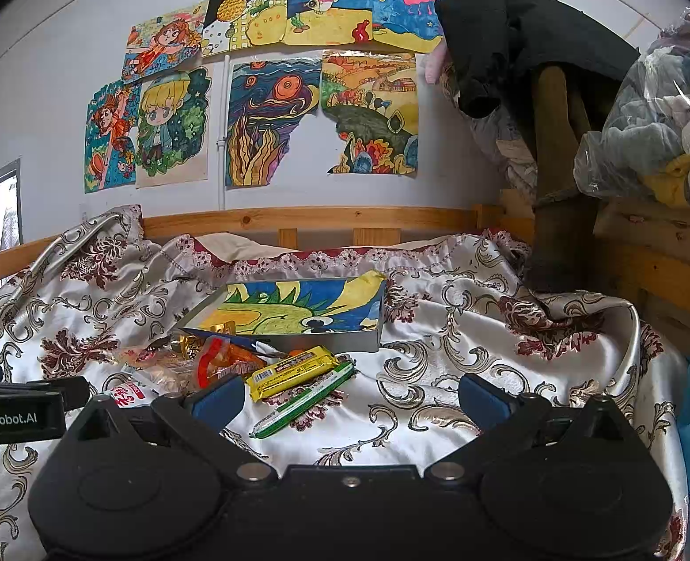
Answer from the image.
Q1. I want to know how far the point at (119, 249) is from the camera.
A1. 628mm

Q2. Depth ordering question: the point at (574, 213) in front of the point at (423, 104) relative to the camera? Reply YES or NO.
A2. YES

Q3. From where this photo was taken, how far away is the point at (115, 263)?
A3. 620mm

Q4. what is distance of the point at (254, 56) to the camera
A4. 765mm

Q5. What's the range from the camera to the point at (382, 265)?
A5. 730mm

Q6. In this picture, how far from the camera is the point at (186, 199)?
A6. 866mm

